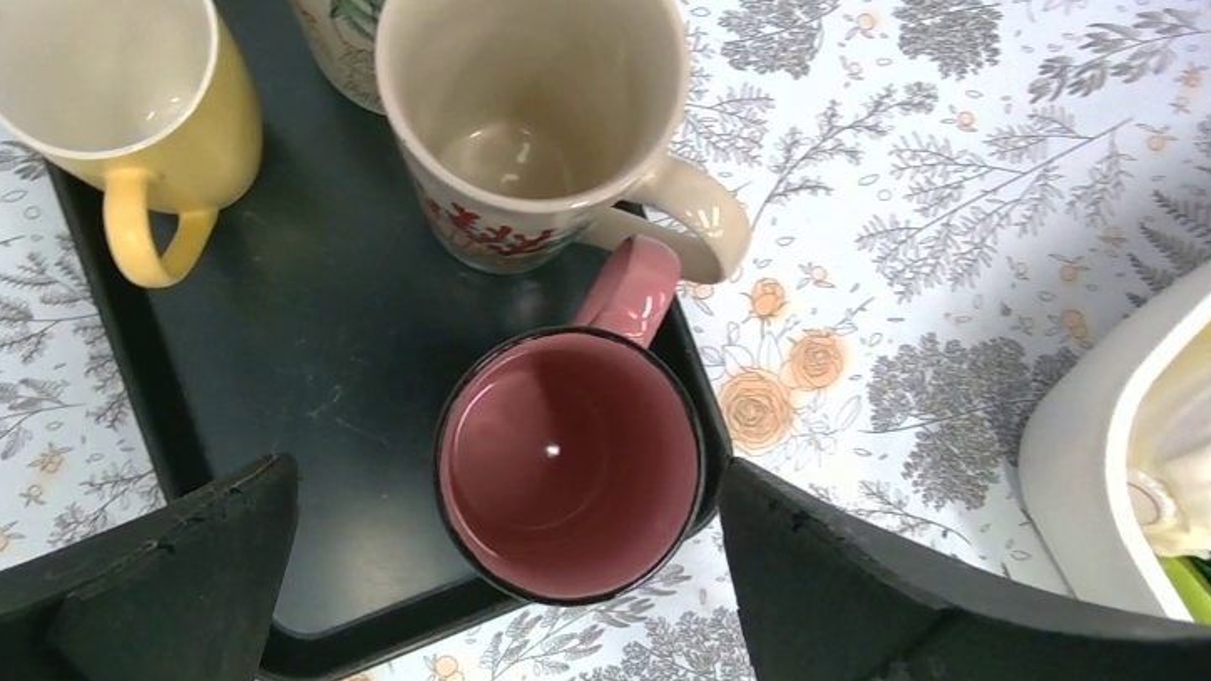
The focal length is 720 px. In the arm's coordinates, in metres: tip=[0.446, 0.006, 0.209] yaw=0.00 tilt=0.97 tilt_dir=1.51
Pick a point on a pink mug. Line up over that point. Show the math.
Pink mug: pixel (571, 432)
Where the gripper would land: (476, 462)
Offset right in the image ≈ 0.044 m
Offset up in the image ≈ 0.014 m
Image right, in the arm's axes = (cos(yaw), sin(yaw)) = (cos(0.00), sin(0.00)) = (1.000, 0.000)
Image up, in the arm's axes = (-sin(yaw), cos(yaw)) = (0.000, 1.000)
Move = offset right × image right + offset up × image up = 0.044 × (1.000, 0.000) + 0.014 × (0.000, 1.000) = (0.044, 0.014) m
Goal = tip + move = (0.446, 0.006) + (0.044, 0.014) = (0.490, 0.020) m
Distance to move = √(0.044² + 0.014²) = 0.046 m
Lined up already (within 0.02 m)? 0.046 ≥ 0.02, so no
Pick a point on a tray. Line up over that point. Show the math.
Tray: pixel (300, 353)
Where the gripper would land: (476, 462)
Offset right in the image ≈ -0.082 m
Offset up in the image ≈ 0.050 m
Image right, in the arm's axes = (cos(yaw), sin(yaw)) = (cos(0.00), sin(0.00)) = (1.000, 0.000)
Image up, in the arm's axes = (-sin(yaw), cos(yaw)) = (0.000, 1.000)
Move = offset right × image right + offset up × image up = -0.082 × (1.000, 0.000) + 0.050 × (0.000, 1.000) = (-0.082, 0.050) m
Goal = tip + move = (0.446, 0.006) + (-0.082, 0.050) = (0.364, 0.056) m
Distance to move = √((-0.082)² + 0.050²) = 0.096 m
Lined up already (within 0.02 m)? 0.096 ≥ 0.02, so no
